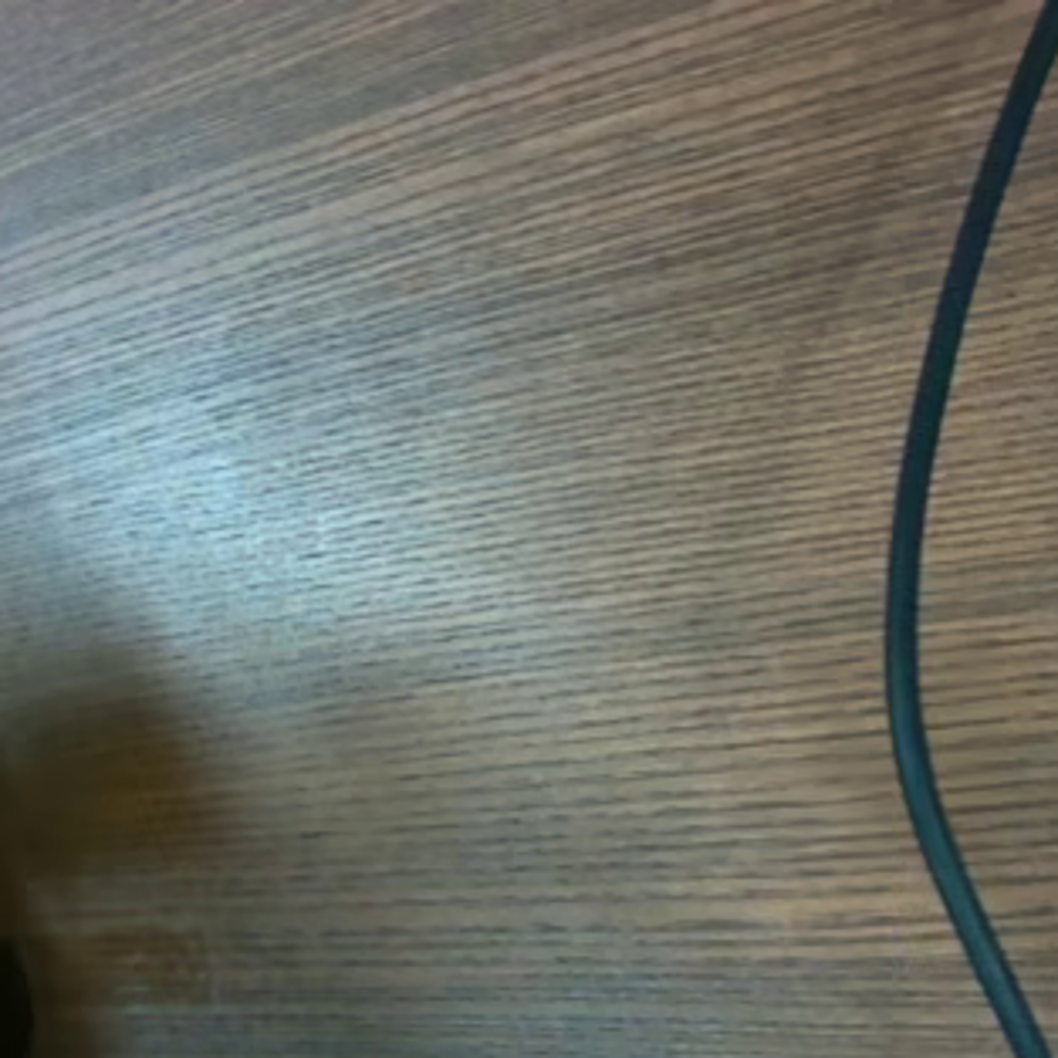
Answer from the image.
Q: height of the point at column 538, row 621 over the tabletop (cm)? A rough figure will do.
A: 0 cm
